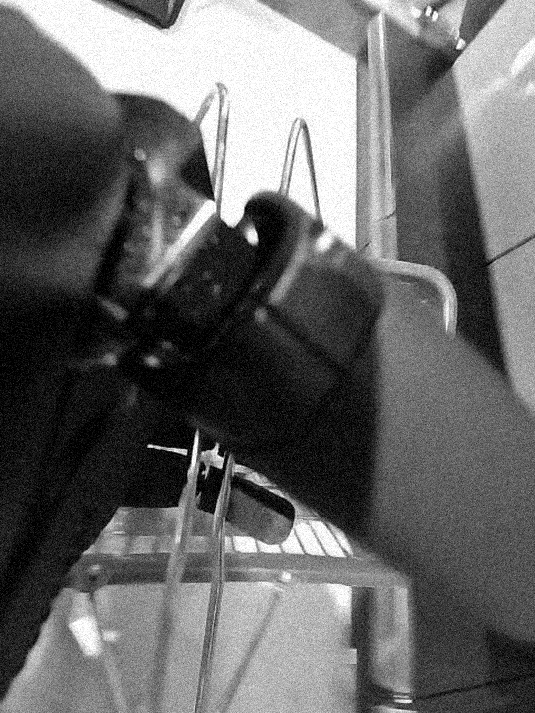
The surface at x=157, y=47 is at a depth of 79.4 cm.
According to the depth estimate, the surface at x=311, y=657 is 51.2 cm from the camera.
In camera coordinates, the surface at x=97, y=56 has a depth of 71.5 cm.
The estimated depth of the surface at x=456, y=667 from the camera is 45.9 cm.
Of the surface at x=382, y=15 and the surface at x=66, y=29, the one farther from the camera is the surface at x=382, y=15.
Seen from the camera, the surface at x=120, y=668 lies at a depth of 42.0 cm.
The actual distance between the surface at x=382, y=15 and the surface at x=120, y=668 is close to 163.5 cm.
